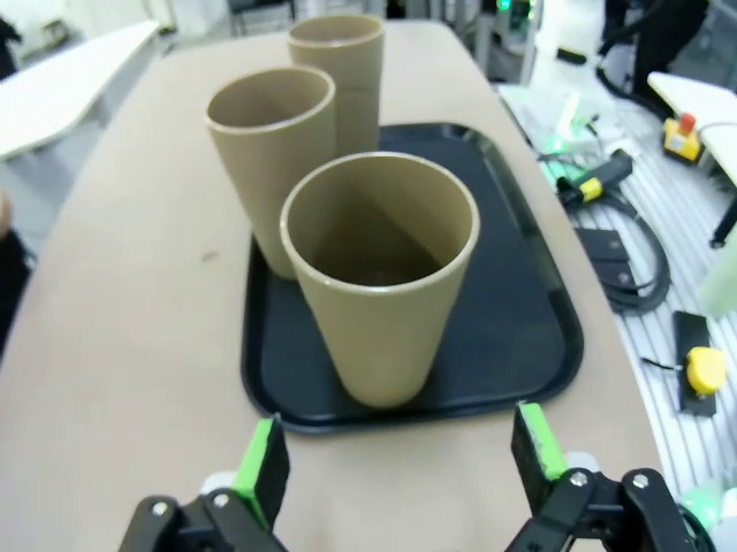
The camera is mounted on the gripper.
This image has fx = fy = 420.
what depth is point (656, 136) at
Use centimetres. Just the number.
72.0

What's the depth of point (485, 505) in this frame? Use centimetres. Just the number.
24.4

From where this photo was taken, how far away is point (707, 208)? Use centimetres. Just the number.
59.9

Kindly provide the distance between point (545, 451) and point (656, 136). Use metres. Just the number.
0.922

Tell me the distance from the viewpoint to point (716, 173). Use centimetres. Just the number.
66.4

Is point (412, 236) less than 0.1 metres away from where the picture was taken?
no

